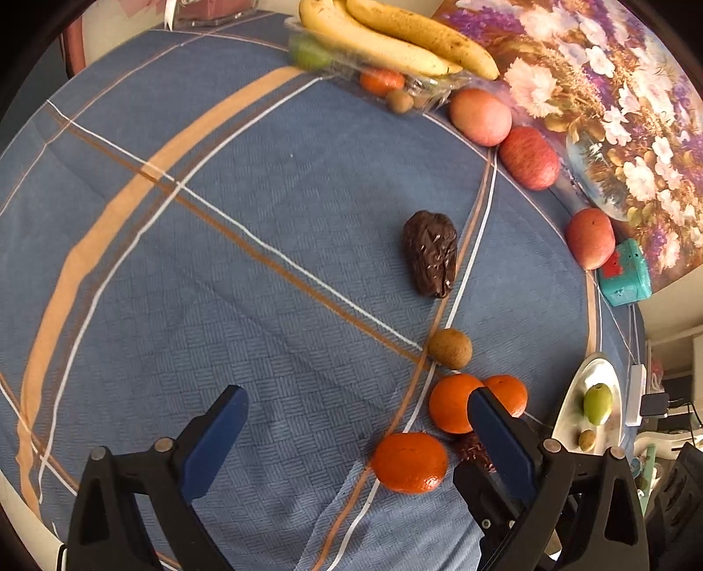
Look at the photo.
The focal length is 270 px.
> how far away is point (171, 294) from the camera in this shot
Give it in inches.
4.8 inches
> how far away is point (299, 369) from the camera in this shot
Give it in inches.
5.4 inches
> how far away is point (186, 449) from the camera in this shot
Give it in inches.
2.4 inches
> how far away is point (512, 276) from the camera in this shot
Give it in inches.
7.9 inches
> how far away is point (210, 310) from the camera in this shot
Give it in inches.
5.0 inches
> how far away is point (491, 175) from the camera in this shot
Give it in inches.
8.9 inches
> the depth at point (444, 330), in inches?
6.0 inches
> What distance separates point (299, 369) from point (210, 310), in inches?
2.2 inches
